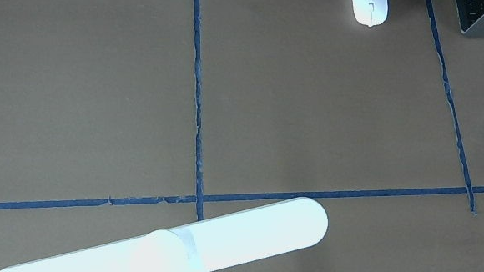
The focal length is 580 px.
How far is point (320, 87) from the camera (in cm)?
92.1
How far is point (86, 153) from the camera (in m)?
0.85
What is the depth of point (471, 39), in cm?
96.8
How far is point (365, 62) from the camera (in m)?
0.94
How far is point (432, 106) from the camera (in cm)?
91.6
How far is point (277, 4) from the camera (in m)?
0.98
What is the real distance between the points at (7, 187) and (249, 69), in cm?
40.5
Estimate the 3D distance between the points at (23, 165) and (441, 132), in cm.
63.4
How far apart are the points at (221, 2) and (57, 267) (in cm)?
62.5
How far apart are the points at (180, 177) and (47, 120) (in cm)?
22.5
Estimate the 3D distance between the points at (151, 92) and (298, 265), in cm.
34.6
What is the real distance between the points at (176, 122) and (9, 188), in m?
0.26
